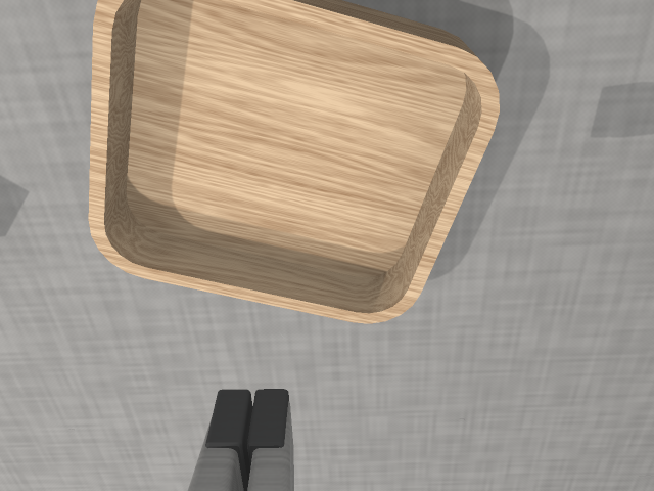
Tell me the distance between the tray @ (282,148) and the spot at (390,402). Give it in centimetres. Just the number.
18.7
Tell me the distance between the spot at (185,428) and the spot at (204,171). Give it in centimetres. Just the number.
19.6
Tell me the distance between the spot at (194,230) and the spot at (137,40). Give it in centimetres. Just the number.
9.4
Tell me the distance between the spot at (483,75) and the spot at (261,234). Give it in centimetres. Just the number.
13.3
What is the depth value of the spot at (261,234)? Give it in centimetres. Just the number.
27.6
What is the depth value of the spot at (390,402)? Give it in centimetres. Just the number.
34.8
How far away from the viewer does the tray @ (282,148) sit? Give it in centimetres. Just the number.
25.1
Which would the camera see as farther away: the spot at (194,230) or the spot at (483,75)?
spot at (194,230)
